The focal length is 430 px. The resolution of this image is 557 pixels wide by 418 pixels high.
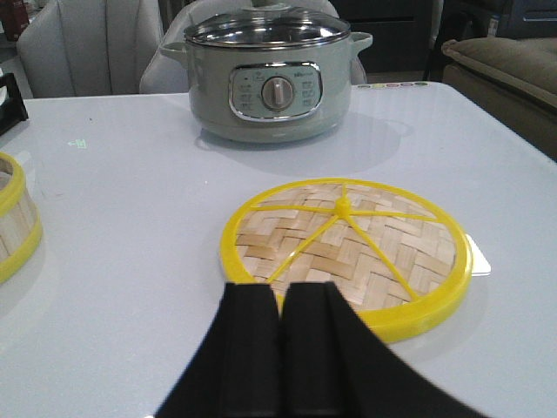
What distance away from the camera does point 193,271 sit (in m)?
0.382

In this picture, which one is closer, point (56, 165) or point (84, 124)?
point (56, 165)

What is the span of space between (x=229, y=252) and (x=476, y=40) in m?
1.466

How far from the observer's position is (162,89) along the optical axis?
2.979 feet

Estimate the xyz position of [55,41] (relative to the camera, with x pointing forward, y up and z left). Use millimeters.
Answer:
(1404, 511, 715)

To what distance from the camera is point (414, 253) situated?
347mm

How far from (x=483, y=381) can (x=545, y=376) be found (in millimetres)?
42

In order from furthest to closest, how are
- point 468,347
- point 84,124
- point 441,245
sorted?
1. point 84,124
2. point 441,245
3. point 468,347

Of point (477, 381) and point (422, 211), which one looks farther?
point (422, 211)

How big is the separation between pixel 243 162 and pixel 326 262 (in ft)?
0.879

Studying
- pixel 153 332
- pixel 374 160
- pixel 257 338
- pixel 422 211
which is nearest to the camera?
pixel 257 338

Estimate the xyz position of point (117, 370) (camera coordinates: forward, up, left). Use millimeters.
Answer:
(295, -117, 108)

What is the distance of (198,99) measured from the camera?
59.7 centimetres

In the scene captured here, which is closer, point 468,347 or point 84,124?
point 468,347

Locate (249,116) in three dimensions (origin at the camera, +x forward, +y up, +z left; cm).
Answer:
(55.5, 10.7, 3.4)

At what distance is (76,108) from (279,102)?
0.443 m

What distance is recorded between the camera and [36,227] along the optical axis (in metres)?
0.423

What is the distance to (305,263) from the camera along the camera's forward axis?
339 mm

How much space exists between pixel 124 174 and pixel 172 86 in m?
0.422

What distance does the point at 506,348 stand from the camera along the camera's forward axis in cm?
30.1

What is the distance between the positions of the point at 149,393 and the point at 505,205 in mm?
392

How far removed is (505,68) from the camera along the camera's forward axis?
4.272 feet

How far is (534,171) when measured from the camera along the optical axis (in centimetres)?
52.4
